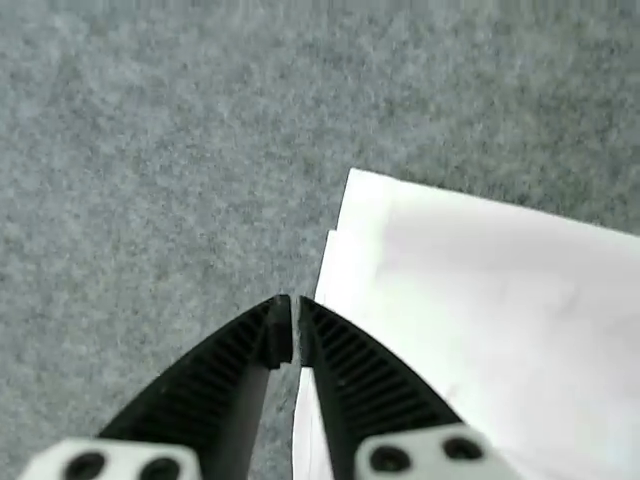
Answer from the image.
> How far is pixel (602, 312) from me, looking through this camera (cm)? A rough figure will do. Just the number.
19
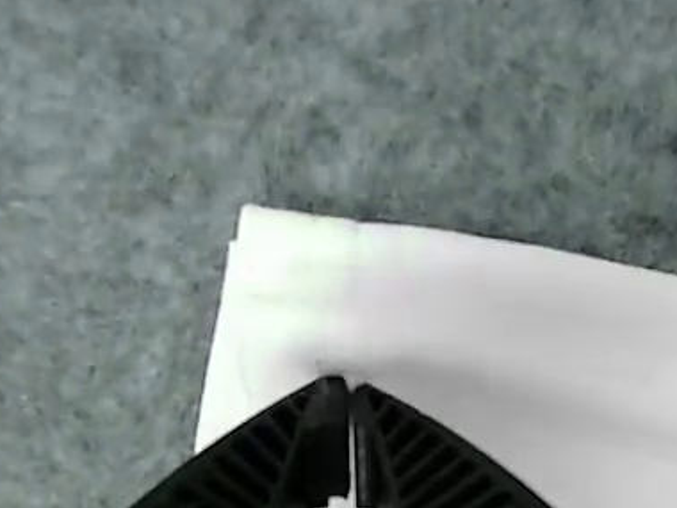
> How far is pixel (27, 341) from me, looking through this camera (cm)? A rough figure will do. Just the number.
15
